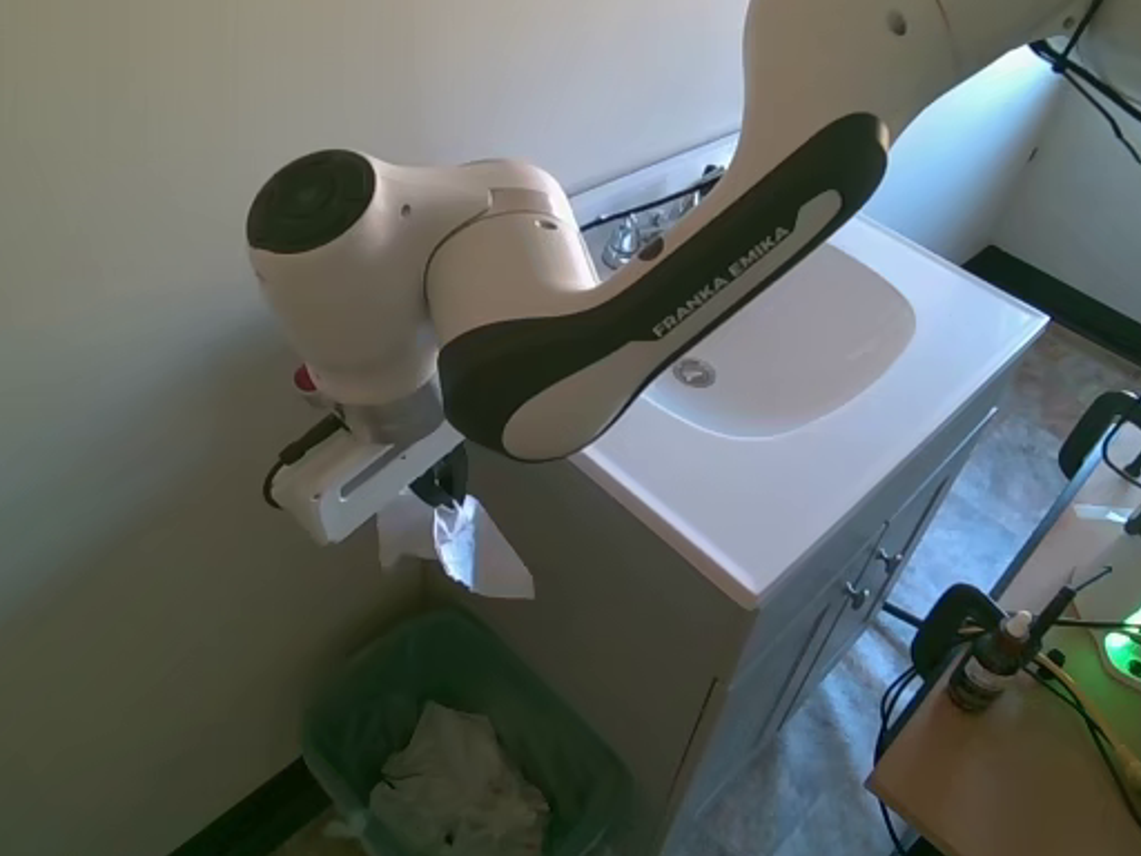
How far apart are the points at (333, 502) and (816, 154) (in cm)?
38.1
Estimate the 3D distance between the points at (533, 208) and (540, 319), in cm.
8.2
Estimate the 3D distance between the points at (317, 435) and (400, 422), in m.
0.054
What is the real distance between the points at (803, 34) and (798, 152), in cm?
5.6
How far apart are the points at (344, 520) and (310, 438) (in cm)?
7.8
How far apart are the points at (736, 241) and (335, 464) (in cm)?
30.5
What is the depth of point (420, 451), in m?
0.615
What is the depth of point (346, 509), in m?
0.592
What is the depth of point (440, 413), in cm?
55.8
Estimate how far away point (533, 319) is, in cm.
42.6
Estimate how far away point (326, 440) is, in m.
0.557
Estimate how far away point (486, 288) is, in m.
0.442
